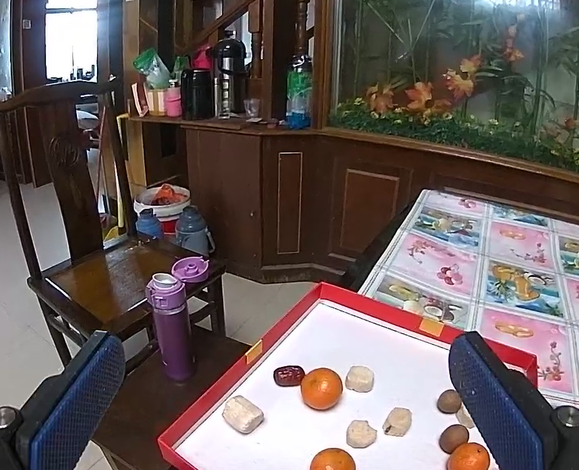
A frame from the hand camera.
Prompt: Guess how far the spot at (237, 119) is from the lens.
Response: 172.8 cm

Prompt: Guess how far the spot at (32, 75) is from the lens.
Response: 272.2 cm

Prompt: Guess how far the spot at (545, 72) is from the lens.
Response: 115.8 cm

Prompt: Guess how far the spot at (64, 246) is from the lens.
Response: 212.3 cm

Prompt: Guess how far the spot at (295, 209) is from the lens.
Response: 174.4 cm

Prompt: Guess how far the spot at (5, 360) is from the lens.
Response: 120.7 cm

